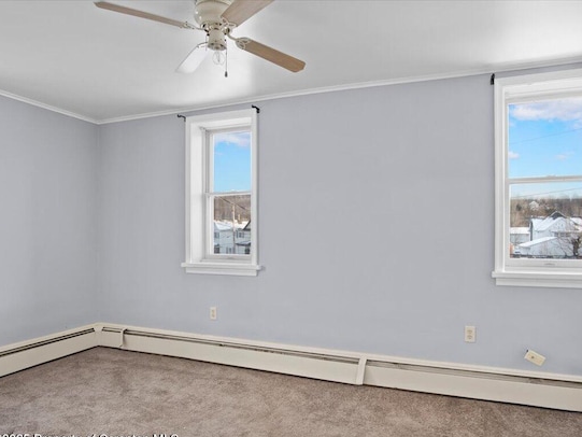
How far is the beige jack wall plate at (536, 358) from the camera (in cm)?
274.8
